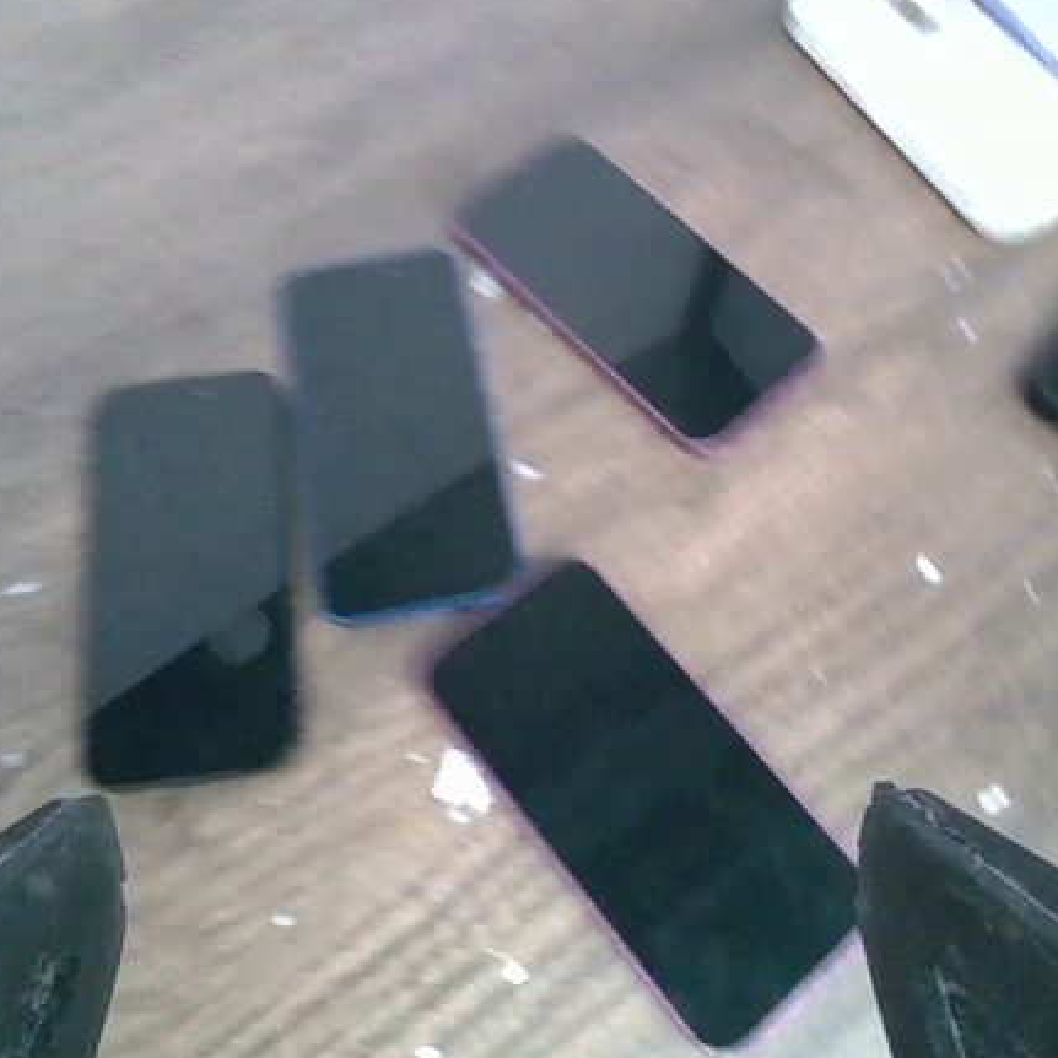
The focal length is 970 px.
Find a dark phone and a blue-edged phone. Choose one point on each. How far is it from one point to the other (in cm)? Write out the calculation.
Dark phone: pixel (192, 573), depth ≈ 32.8 cm
Blue-edged phone: pixel (396, 433), depth ≈ 34.9 cm
Gap in the image plane ≈ 8.4 cm
Depth gap = 34.9 − 32.8 = 2.1 cm
Distance = √(gap in the image plane² + depth gap²) = √(8.4² + 2.1²) = 8.7 cm
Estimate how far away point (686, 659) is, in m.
0.32
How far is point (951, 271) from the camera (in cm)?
38.7
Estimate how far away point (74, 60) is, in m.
0.45
